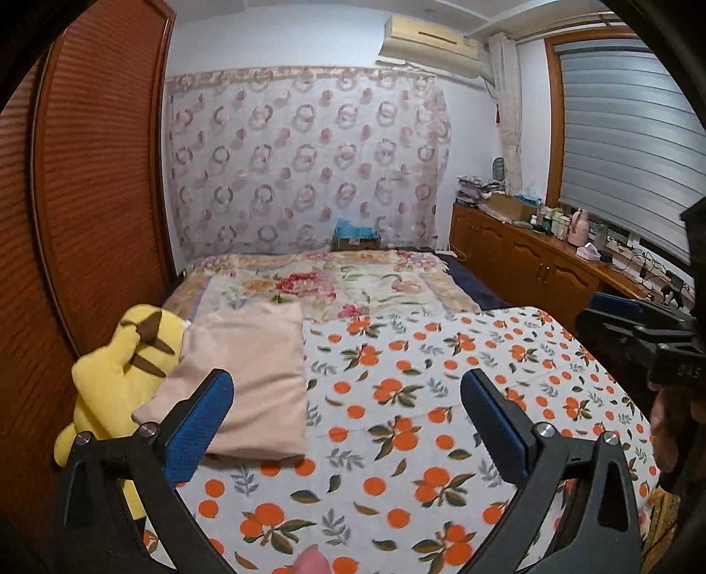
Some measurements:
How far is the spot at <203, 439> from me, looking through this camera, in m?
Approximately 0.079 meters.
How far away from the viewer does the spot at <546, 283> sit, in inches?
Approximately 48.2 inches.
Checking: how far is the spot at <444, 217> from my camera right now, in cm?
Approximately 211.1 centimeters.
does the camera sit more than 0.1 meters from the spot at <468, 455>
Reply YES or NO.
YES.
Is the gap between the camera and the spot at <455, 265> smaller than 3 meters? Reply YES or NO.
YES.
